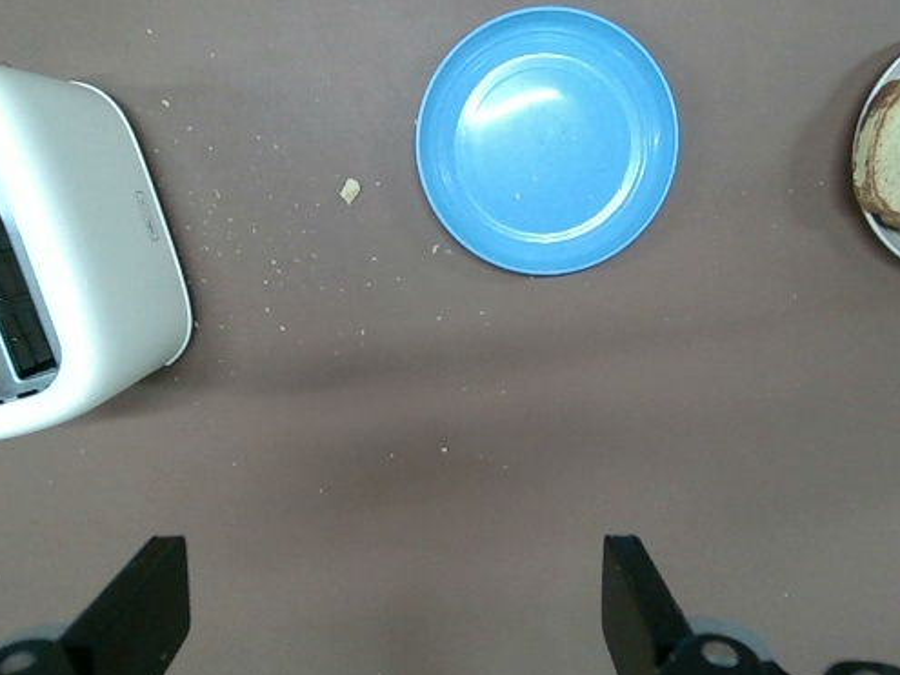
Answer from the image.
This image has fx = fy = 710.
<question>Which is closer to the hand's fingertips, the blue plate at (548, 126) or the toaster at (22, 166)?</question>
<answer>The toaster</answer>
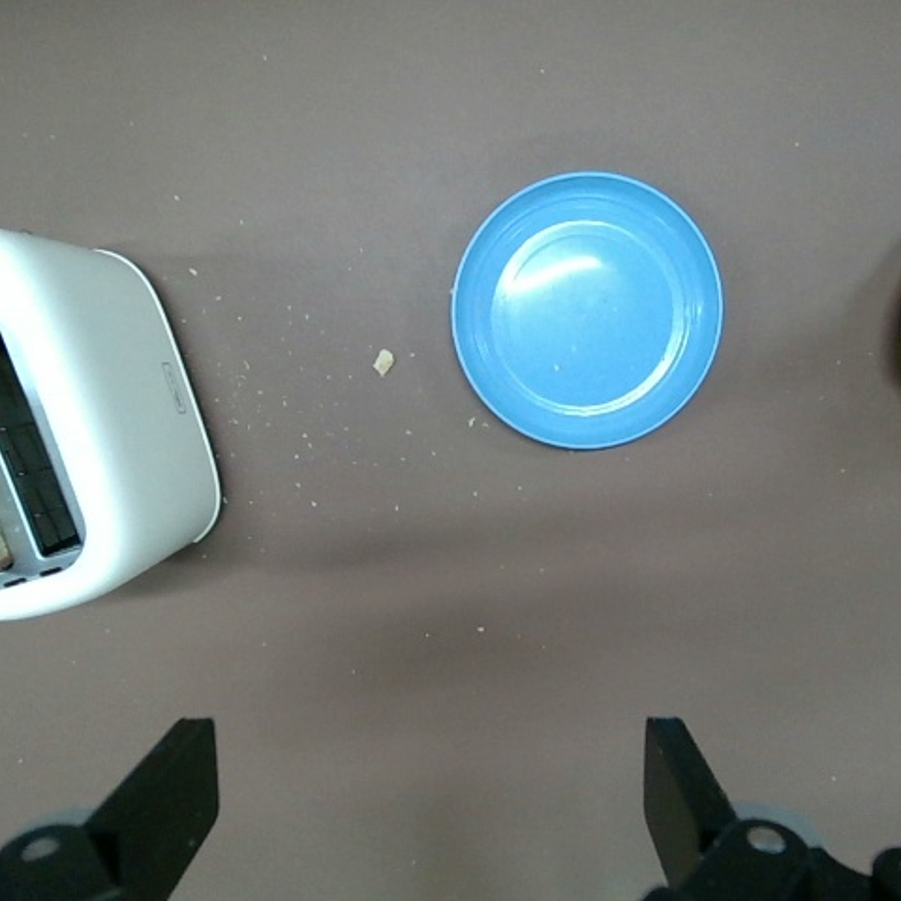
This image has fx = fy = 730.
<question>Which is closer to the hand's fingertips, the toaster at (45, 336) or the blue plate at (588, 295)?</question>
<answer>The toaster</answer>
